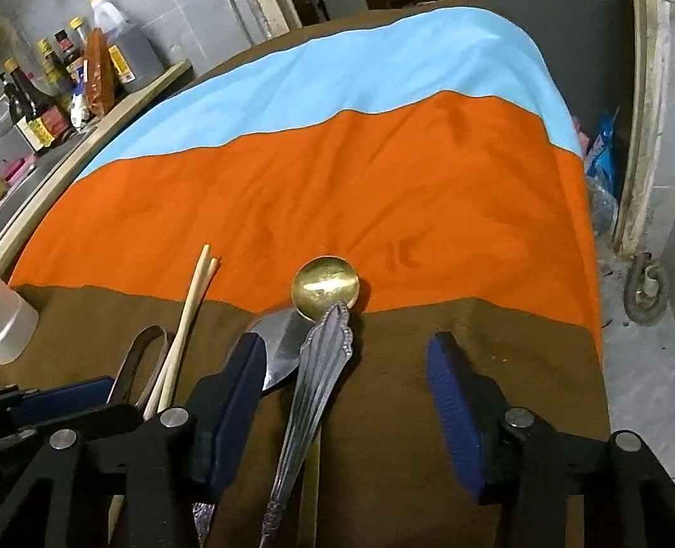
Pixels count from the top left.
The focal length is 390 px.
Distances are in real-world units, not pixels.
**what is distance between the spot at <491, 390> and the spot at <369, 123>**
From the spot at <491, 390> to the spot at <369, 123> it is 0.196 m.

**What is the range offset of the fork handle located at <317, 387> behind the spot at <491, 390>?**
Relative to the spot at <491, 390>, the fork handle located at <317, 387> is further back by 0.041 m.

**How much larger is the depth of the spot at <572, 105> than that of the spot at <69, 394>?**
The distance from the camera to the spot at <572, 105> exceeds that to the spot at <69, 394> by 0.761 m.

